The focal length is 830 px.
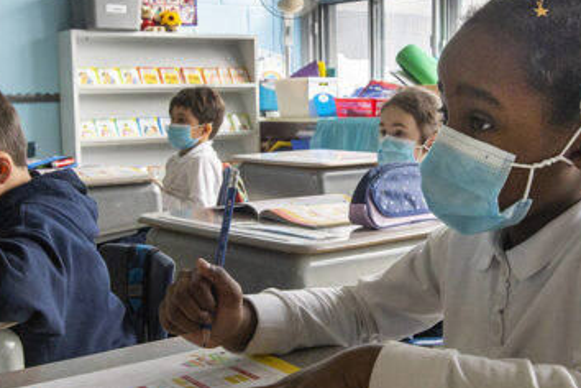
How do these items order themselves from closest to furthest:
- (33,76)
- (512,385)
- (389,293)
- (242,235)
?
(512,385) < (389,293) < (242,235) < (33,76)

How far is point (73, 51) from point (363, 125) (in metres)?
2.11

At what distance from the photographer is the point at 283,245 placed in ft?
6.71

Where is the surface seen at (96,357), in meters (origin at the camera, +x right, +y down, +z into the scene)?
(-0.25, 0.21, 1.05)

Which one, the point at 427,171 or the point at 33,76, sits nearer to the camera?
the point at 427,171

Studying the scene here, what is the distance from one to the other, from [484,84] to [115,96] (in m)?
5.64

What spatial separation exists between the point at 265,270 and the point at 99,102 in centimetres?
442

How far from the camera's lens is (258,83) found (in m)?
6.90

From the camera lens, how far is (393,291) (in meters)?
1.19

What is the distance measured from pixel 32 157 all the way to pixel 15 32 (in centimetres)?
89

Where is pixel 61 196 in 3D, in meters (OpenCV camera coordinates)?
(-0.45, 0.01, 1.65)

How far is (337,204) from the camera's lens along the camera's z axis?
2.67 metres

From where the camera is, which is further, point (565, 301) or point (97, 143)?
point (97, 143)

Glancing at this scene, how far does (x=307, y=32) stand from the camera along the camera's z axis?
7.47 metres

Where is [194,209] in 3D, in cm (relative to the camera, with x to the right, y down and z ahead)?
(-30, 5, 260)

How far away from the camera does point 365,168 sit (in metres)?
4.02

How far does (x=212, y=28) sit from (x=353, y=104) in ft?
5.42

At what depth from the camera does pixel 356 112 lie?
5904 millimetres

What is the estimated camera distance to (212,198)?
3912 millimetres

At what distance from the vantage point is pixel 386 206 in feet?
7.53

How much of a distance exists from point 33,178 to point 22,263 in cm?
33

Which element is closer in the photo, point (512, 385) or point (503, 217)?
point (512, 385)

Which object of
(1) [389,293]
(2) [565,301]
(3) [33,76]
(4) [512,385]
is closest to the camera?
(4) [512,385]
